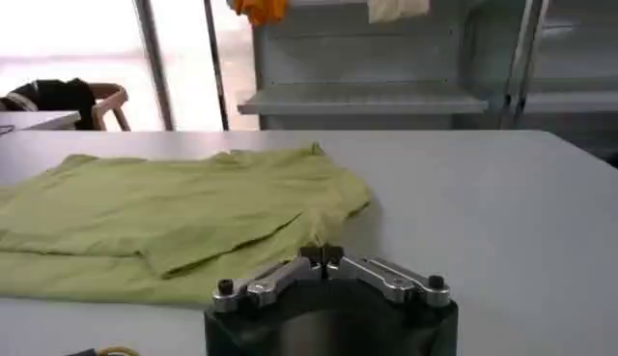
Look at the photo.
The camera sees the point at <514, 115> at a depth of 101.4 centimetres.
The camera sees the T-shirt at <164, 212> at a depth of 37.9 centimetres.
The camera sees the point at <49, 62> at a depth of 196.4 centimetres.
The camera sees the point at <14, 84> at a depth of 207.1 centimetres.
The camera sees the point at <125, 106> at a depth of 201.7 centimetres.
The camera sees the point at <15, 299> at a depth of 26.5 centimetres.
